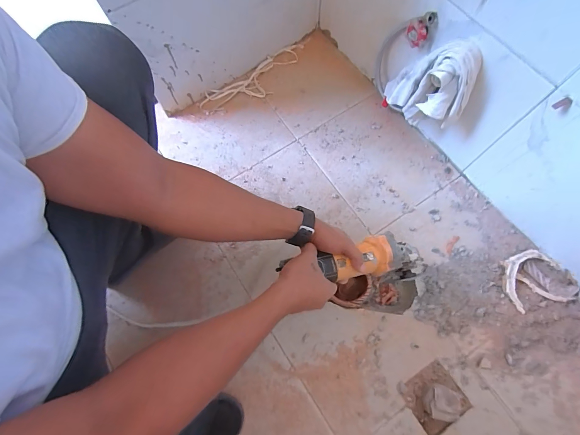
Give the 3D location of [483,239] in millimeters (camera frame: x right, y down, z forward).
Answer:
(435, 49, 689)

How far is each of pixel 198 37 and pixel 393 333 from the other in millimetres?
768

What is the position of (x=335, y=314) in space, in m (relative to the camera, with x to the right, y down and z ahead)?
(0.096, 0.204, 0.642)

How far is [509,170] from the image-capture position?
0.625m

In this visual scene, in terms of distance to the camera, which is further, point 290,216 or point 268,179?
point 268,179

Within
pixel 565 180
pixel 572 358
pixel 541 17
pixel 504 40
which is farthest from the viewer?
pixel 572 358

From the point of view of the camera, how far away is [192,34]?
0.676 m

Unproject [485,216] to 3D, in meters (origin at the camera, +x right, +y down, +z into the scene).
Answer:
(0.452, -0.002, 0.707)

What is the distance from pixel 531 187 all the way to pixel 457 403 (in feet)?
1.432

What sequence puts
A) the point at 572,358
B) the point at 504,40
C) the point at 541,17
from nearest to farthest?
the point at 541,17 → the point at 504,40 → the point at 572,358

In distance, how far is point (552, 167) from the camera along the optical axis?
0.550 meters

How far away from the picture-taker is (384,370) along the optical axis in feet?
1.988

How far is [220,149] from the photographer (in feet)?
2.558

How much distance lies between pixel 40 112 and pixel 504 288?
0.798 metres

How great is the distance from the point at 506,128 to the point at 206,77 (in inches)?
27.08

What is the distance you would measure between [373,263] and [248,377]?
33.8 centimetres

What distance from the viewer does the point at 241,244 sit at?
696 mm

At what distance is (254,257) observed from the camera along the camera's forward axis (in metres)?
0.685

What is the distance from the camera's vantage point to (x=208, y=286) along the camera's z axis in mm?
661

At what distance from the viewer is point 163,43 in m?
0.652

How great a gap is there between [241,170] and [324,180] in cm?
20.5

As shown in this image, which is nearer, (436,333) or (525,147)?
(525,147)

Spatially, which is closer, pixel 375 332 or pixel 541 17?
pixel 541 17
